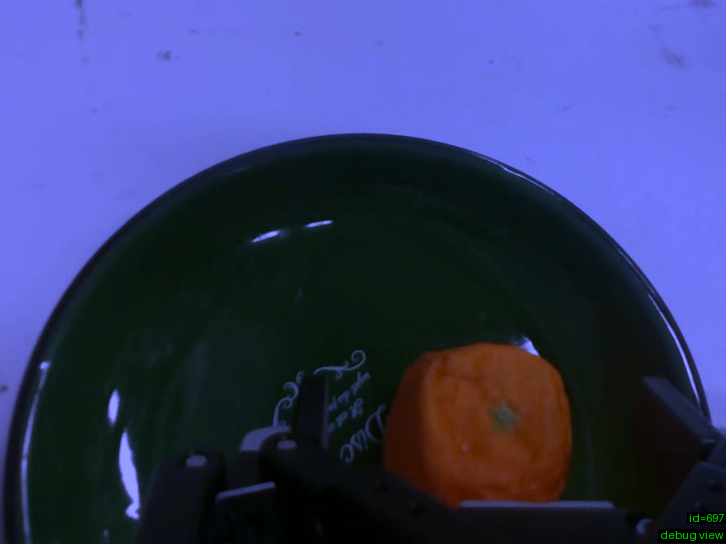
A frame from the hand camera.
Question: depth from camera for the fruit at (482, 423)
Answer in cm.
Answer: roughly 20.3 cm

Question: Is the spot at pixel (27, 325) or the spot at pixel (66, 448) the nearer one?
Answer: the spot at pixel (66, 448)

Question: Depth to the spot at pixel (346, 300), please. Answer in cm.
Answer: roughly 26.1 cm

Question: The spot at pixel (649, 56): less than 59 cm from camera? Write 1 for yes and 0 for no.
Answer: 1

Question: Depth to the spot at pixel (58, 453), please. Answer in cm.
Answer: roughly 21.1 cm

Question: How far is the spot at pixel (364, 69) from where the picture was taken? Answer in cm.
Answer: roughly 31.2 cm

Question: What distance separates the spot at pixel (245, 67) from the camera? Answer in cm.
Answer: roughly 31.1 cm

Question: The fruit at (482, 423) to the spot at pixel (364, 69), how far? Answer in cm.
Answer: roughly 17.8 cm

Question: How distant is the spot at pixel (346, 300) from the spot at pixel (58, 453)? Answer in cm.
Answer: roughly 10.9 cm

